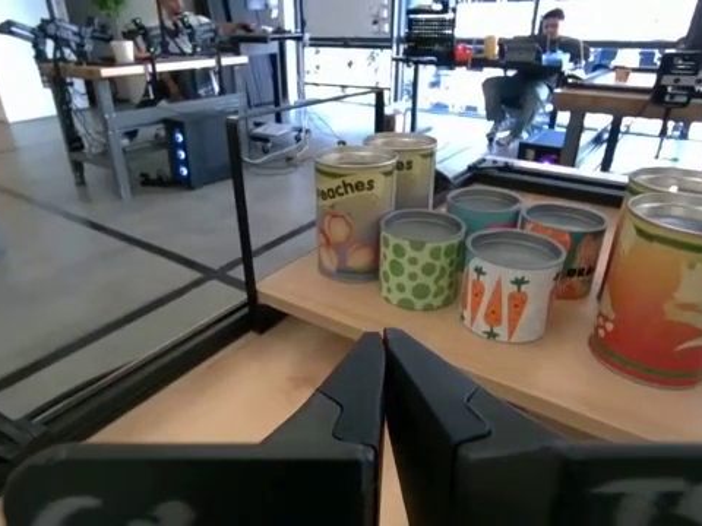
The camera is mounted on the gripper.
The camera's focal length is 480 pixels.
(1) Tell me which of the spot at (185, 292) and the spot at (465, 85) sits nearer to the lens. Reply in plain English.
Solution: Of the spot at (185, 292) and the spot at (465, 85), the camera is closer to the spot at (185, 292).
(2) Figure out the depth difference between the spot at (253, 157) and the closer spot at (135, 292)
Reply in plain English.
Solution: In this image, the spot at (253, 157) is behind the spot at (135, 292) by roughly 6.0 ft.
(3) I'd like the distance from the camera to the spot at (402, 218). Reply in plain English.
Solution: The camera sees the spot at (402, 218) at a depth of 1.3 ft.
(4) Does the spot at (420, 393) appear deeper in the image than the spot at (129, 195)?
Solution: Nope
